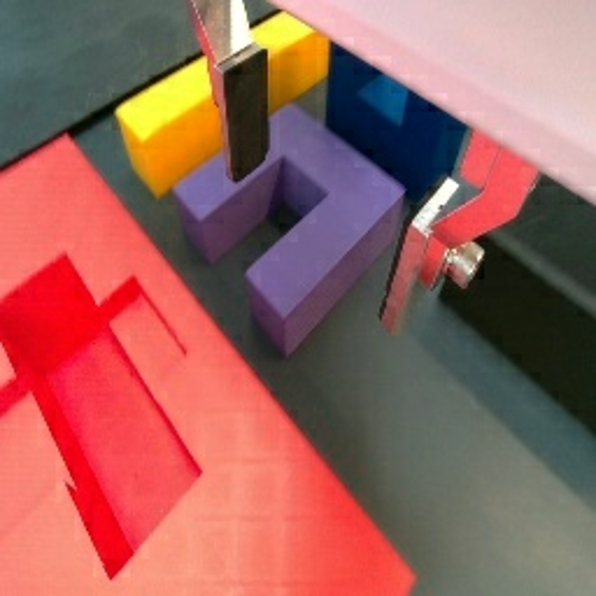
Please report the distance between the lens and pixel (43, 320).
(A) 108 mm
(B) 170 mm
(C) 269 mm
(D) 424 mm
B
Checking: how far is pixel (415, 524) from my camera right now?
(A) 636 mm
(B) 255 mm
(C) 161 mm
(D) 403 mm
C
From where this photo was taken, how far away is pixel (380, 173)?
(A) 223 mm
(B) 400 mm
A
